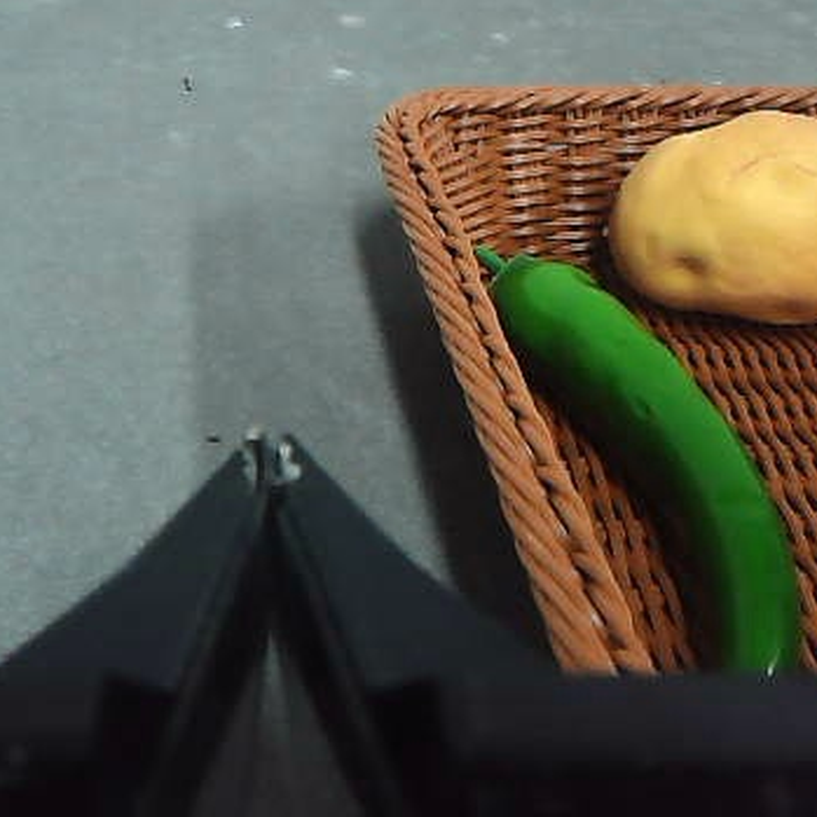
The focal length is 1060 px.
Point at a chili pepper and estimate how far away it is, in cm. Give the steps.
Location: (614, 378)
Edge pixels: (541, 261), (797, 653)
Span in pixels = sqrt((797 - 541)^2 + (653 - 261)^2) = 468 px
Physical span ≈ 12.2 cm
Depth = focal length * physical span / span in pixels = 1060 * 12.2 / 468 = 27.6 cm
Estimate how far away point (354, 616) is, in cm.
8.6
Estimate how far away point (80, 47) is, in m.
0.544
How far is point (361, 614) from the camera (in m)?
0.087
